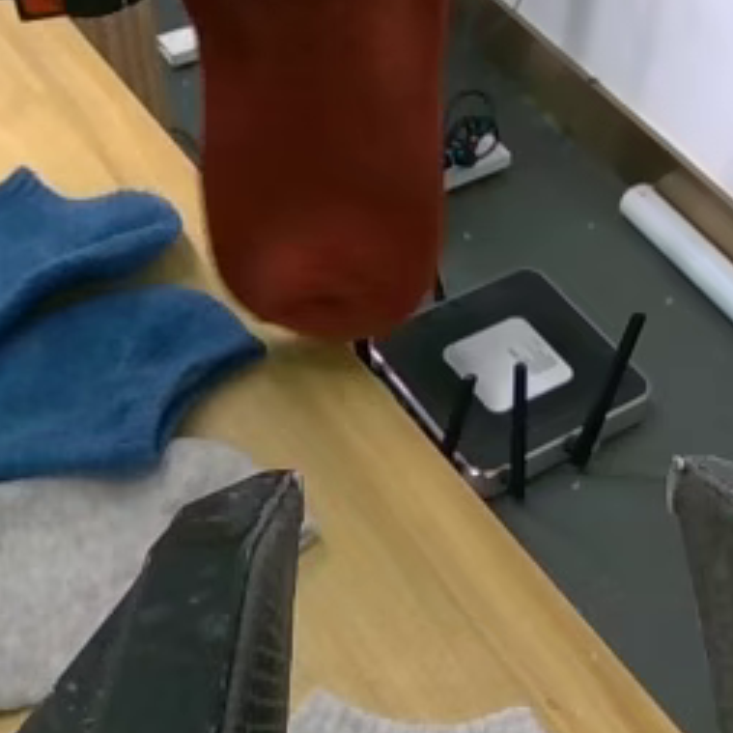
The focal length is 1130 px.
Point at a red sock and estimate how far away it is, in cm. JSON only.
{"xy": [337, 236], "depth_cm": 37.5}
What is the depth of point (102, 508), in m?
0.368
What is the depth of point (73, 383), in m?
0.401
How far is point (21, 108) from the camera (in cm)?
53.0
